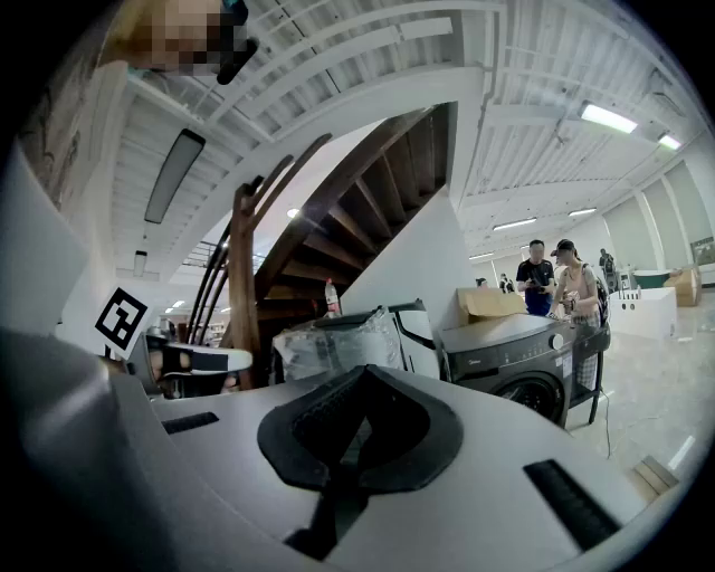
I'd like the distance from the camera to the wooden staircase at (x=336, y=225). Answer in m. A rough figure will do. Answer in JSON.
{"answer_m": 1.2}

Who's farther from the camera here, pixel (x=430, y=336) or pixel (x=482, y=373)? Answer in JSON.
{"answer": "pixel (x=430, y=336)"}

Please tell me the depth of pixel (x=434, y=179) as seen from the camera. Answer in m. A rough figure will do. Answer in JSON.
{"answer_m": 1.7}

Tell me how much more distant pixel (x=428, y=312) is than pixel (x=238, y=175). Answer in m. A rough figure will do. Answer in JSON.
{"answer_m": 0.8}

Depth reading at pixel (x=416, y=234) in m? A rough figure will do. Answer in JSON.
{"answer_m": 2.0}

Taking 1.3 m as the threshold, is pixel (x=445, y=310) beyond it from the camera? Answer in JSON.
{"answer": true}

